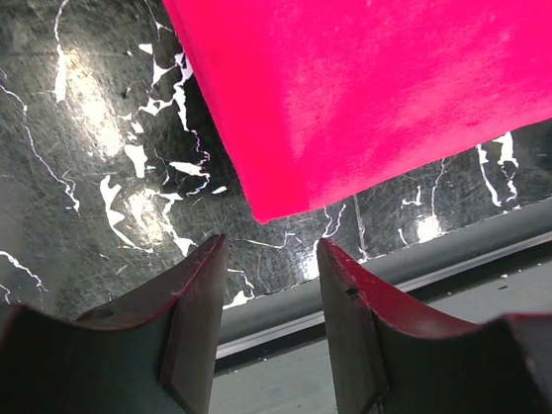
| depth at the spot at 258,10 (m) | 0.128 |
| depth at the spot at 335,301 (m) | 0.119 |
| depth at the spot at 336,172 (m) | 0.160 |
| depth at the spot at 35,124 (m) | 0.140 |
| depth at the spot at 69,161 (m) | 0.149 |
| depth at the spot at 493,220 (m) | 0.219 |
